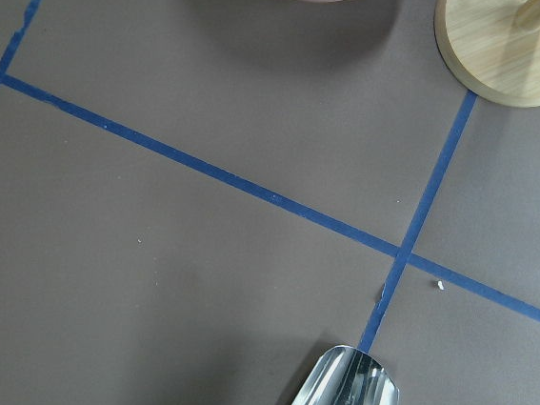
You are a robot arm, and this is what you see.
the point at x=310, y=108 range from camera	0.393 m
lens-to-point at x=385, y=386 distance	0.361 m
the point at x=25, y=175 camera distance	0.388 m
the point at x=230, y=14 camera depth	0.401 m
the point at x=106, y=17 depth from viewpoint	0.401 m
direct distance the point at x=230, y=14–the point at x=106, y=17	0.115 m
the point at x=394, y=7 distance to camera	0.401 m
measured distance the point at x=385, y=386 to the point at x=340, y=91	0.253 m
